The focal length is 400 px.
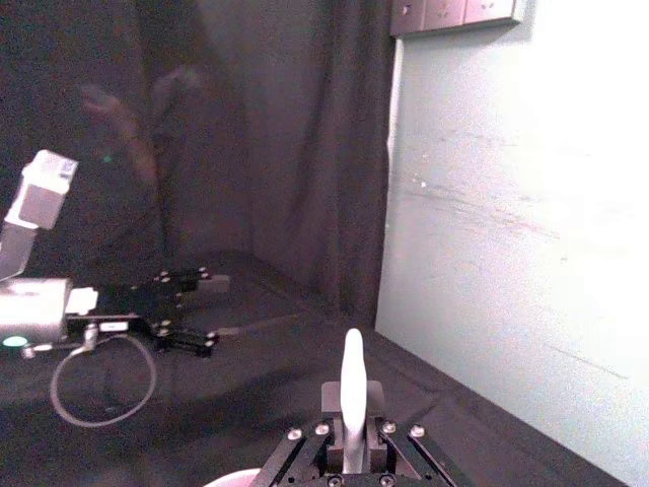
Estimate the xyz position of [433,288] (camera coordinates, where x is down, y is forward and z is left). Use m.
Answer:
(0.098, 0.883, -0.243)

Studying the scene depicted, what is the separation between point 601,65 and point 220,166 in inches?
26.97

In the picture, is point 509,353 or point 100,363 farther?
point 509,353

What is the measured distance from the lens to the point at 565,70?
62.4cm

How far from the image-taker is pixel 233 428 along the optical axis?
0.403 metres

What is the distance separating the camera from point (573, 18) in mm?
606

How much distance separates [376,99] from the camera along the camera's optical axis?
866mm

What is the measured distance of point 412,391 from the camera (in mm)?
473

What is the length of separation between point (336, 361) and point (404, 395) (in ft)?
0.324

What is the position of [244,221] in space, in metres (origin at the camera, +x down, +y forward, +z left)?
(-0.051, 0.903, 0.178)

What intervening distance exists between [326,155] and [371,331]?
44.4 centimetres

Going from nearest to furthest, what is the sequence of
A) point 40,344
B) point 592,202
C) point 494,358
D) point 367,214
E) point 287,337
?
point 40,344 < point 287,337 < point 592,202 < point 494,358 < point 367,214

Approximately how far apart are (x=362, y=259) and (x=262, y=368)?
0.503 m

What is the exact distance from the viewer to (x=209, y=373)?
1.586ft

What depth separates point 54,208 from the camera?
0.925 ft

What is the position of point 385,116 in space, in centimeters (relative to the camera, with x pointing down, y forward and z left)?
(-28.3, 88.1, -13.7)

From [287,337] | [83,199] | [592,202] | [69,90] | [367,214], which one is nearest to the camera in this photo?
[287,337]

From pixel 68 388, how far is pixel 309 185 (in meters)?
0.607

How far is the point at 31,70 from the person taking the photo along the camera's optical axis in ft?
2.080

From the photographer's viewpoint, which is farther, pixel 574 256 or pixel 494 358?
pixel 494 358

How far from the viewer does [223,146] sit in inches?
32.44

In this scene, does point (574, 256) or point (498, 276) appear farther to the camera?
point (498, 276)

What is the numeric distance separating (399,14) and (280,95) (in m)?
0.292
